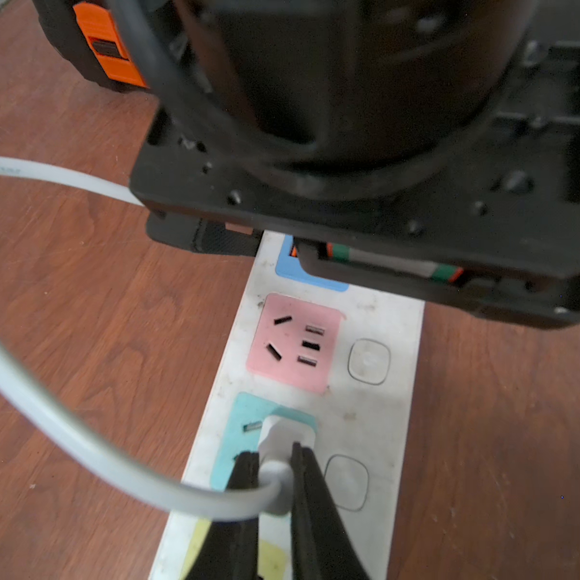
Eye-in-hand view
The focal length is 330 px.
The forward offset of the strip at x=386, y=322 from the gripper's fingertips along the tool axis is 0.055 m.
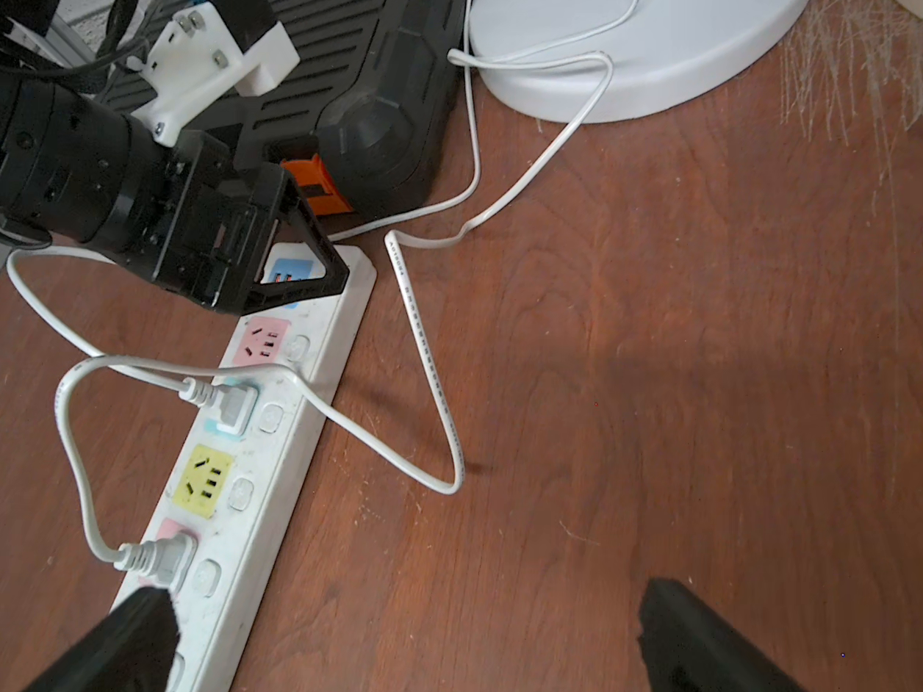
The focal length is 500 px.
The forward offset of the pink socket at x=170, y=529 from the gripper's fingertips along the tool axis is 0.137 m.
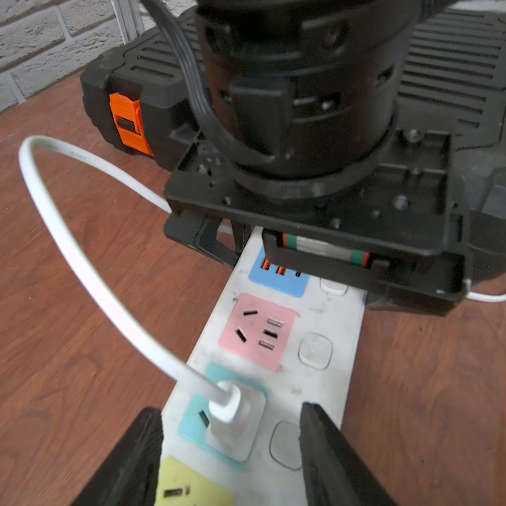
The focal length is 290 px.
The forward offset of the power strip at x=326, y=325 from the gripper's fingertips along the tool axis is 0.052 m.
